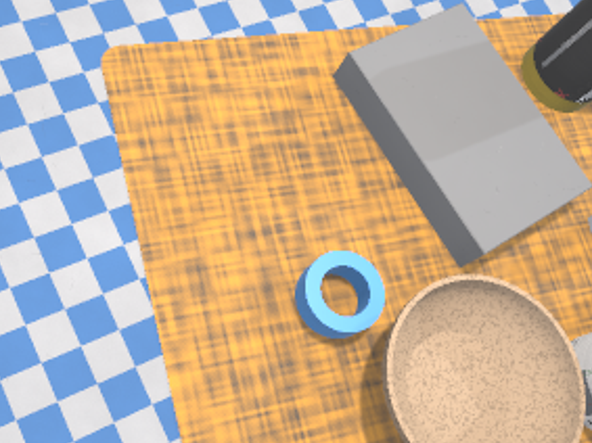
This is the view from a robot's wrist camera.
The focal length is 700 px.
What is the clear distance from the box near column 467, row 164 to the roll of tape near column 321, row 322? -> 0.065 meters
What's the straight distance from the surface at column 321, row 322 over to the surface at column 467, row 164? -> 0.148 meters
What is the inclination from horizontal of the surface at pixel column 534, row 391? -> 41°
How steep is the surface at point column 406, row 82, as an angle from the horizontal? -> 0°
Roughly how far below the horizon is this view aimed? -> 62°
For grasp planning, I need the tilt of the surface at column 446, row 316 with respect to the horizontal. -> 38°
